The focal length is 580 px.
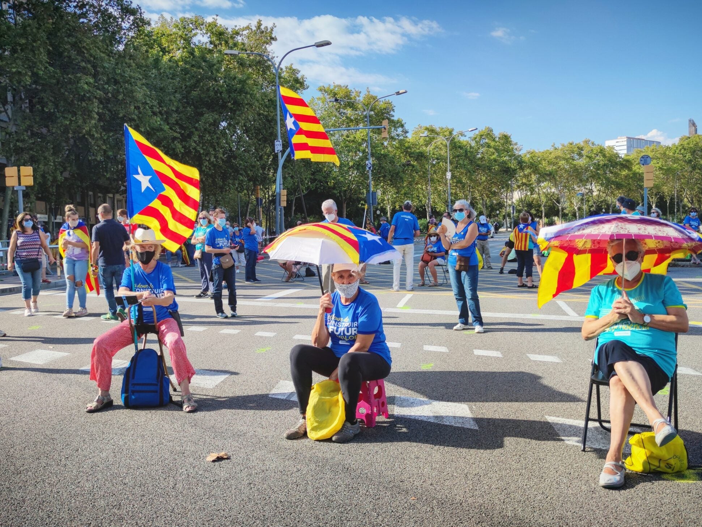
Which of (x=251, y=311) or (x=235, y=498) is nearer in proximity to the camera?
(x=235, y=498)

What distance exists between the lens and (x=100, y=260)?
11646 millimetres

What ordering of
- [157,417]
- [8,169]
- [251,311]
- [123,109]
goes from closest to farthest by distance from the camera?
[157,417] → [251,311] → [8,169] → [123,109]

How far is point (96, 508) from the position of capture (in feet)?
10.6

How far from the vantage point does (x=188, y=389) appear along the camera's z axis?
194 inches

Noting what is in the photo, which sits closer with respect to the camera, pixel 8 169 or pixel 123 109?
pixel 8 169

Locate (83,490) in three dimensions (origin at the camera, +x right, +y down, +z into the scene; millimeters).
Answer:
(-1568, 1336, 3442)

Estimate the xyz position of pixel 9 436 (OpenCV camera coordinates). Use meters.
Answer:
(-2.53, 1.28, 4.37)

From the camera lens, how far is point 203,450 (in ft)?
13.3

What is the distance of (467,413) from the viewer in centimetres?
475

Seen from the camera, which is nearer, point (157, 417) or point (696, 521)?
point (696, 521)

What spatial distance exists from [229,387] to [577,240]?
3484mm

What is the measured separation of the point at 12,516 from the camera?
3.17 meters

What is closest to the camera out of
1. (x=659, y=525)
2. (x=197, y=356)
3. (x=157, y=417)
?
(x=659, y=525)

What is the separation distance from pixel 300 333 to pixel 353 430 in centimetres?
422

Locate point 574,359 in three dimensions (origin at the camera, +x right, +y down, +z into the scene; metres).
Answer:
(2.58, 1.10, 6.56)

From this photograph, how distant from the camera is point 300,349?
4.28 m

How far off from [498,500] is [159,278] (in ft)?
11.2

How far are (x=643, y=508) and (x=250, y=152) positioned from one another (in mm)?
32597

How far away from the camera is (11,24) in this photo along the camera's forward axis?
858 inches

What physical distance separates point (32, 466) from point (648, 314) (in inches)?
162

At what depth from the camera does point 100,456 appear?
156 inches

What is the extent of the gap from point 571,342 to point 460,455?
422 centimetres
